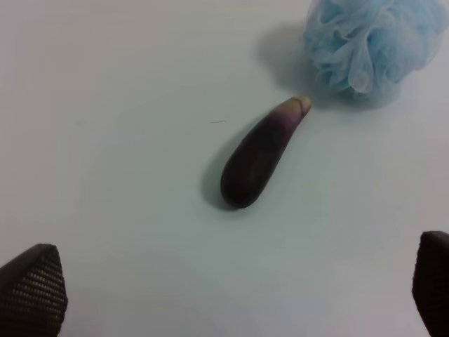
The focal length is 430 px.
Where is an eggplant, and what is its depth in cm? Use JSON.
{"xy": [259, 155], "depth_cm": 38.7}
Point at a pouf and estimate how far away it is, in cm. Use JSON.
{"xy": [368, 42], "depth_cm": 40.6}
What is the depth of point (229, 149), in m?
0.44
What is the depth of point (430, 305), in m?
0.11
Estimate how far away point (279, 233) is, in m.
0.39
